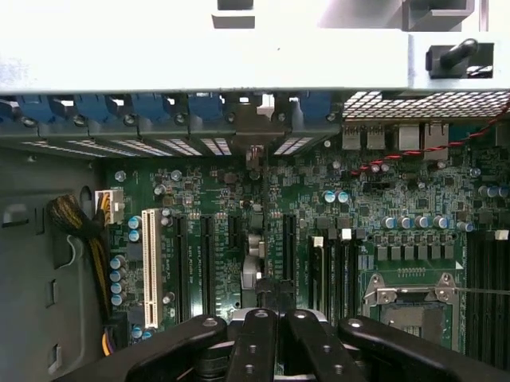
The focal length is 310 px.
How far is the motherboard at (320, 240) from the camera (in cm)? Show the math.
Physical size ≈ 28.2 cm
Opposite edges: (109, 234), (479, 246)
Size in the image = sqrt((479 - 109)^2 + (246 - 234)^2) = 370 px
Distance = focal length * physical size / size in the image = 310 * 28.2 / 370 = 23.6 cm
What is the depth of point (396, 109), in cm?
17.5
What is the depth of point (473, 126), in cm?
22.2
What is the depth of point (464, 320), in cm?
24.4
